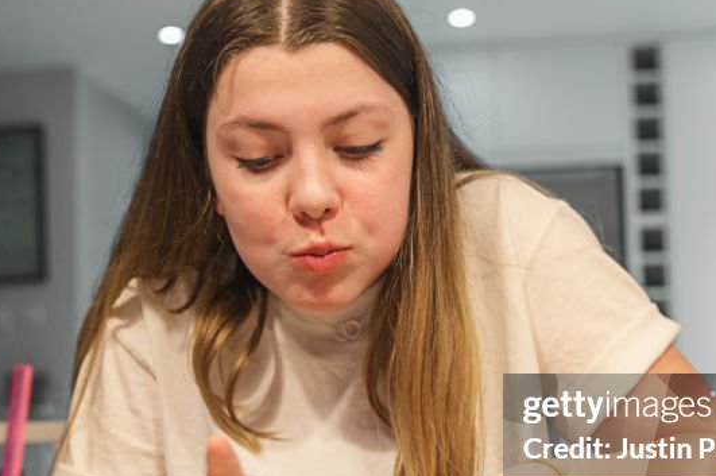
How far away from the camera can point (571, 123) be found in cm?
426

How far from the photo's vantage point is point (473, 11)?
3.99 meters

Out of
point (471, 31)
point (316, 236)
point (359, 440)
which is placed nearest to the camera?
point (316, 236)

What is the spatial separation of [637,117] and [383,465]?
3652 millimetres

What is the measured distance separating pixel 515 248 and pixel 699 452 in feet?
0.69

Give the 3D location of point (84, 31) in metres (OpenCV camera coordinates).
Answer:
(-1.01, -0.76, 4.17)

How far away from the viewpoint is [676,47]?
430 cm

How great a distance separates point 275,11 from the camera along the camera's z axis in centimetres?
77

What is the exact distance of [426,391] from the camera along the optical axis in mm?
780

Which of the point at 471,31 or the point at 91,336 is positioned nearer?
the point at 91,336

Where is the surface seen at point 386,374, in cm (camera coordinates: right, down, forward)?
(2, 10, 83)

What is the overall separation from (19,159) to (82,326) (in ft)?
12.7

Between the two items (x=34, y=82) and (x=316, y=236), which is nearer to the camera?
(x=316, y=236)

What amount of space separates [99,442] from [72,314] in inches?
150

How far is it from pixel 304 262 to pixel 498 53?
3.72 metres

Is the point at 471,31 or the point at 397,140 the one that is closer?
the point at 397,140

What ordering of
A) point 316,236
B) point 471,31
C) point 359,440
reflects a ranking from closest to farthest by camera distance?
point 316,236, point 359,440, point 471,31

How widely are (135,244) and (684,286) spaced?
11.8 feet

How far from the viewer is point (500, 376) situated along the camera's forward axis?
87cm

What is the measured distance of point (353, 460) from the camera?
849 millimetres

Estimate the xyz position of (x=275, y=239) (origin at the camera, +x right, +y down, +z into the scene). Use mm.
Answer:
(-52, 1, 709)

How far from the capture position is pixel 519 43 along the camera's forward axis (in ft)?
14.0

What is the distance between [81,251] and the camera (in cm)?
457
